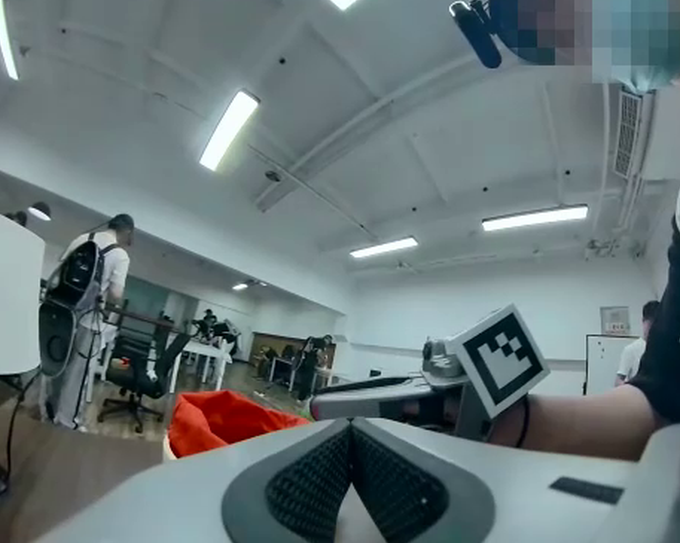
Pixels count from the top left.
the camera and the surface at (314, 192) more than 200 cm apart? yes
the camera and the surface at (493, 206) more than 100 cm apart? yes
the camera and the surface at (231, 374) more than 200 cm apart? yes
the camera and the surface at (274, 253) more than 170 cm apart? yes
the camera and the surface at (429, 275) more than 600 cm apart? no
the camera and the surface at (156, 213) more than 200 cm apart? yes
